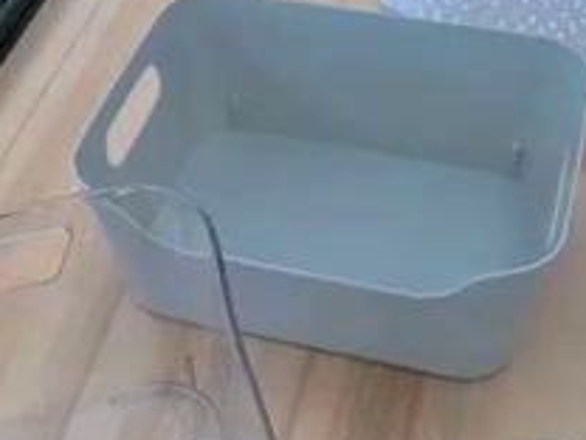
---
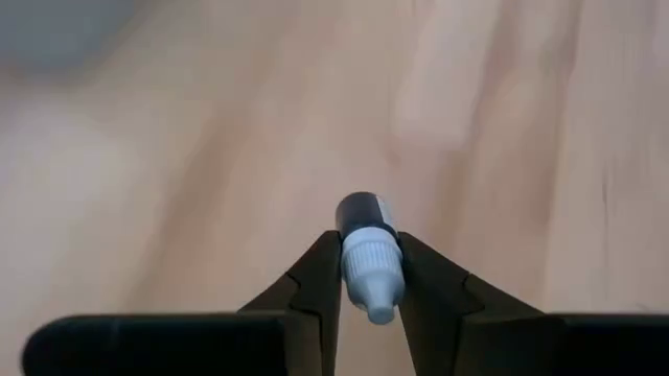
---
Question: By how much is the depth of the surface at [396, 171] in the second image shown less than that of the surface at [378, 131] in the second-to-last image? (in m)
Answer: 0.289

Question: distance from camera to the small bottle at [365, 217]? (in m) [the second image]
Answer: 0.103

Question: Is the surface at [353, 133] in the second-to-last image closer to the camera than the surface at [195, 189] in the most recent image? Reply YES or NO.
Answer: NO.

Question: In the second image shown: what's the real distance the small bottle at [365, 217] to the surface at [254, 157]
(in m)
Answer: 0.093

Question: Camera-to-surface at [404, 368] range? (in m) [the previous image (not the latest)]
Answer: 0.389

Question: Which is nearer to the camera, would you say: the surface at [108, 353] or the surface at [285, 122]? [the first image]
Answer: surface at [108, 353]

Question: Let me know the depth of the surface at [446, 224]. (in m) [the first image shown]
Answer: 0.440

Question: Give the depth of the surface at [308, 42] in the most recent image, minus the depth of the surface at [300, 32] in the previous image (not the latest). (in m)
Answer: -0.245

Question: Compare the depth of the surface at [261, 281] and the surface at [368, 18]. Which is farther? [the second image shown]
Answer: surface at [368, 18]

